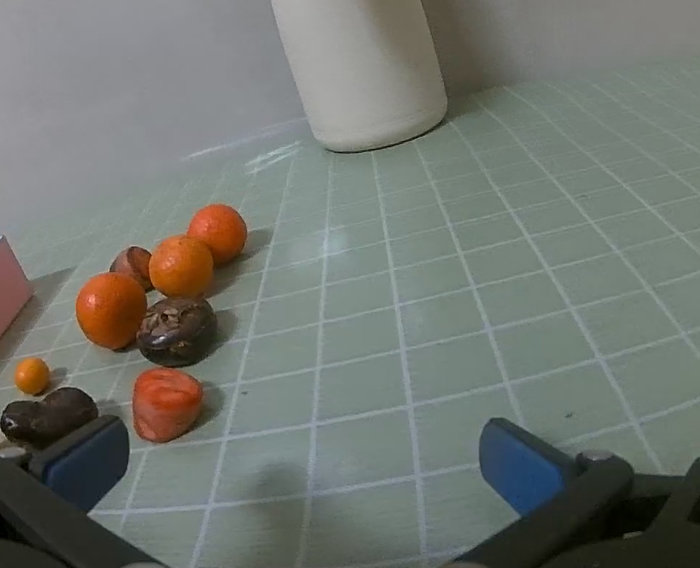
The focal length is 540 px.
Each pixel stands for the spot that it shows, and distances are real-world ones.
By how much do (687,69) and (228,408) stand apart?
1.803 ft

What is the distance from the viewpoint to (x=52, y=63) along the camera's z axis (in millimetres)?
530

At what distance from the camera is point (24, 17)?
19.61 inches

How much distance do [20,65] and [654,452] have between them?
0.701m

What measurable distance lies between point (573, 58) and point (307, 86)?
298mm

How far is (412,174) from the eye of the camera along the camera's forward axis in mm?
386

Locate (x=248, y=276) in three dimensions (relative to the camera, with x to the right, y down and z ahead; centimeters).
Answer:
(-6.0, -0.4, 31.9)

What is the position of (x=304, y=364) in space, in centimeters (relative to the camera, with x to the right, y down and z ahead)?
(-2.0, 3.5, 23.4)

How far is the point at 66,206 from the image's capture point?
0.623m

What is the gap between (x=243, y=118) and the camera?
0.567 m

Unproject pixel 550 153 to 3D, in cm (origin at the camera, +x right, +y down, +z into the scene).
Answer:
(14.2, -9.2, 35.6)

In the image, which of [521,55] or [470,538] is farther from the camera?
[521,55]

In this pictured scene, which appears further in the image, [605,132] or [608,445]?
[605,132]

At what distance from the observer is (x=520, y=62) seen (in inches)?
20.64

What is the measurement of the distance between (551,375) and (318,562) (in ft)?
0.344

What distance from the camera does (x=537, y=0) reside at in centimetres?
48.9

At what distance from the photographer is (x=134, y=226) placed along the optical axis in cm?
46.8

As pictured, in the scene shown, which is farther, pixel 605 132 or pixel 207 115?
pixel 207 115

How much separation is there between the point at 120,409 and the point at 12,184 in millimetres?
534

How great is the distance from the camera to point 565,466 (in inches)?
3.62

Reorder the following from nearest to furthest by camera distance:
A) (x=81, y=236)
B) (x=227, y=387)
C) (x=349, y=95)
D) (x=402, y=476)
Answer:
(x=402, y=476)
(x=227, y=387)
(x=349, y=95)
(x=81, y=236)

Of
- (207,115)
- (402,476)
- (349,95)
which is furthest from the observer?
(207,115)

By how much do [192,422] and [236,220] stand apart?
0.509ft
